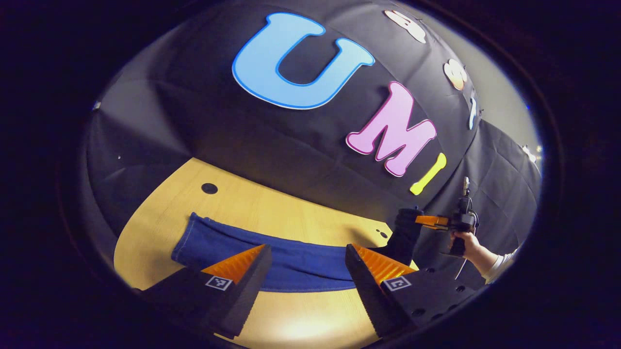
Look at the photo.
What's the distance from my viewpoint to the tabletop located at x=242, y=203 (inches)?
16.4in
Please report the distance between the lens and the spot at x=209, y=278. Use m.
0.061m
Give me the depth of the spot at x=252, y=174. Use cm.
48.5cm
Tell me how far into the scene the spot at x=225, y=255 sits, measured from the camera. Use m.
0.248m
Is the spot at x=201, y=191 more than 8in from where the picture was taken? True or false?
True
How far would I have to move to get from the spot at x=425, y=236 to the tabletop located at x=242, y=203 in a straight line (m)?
0.929m
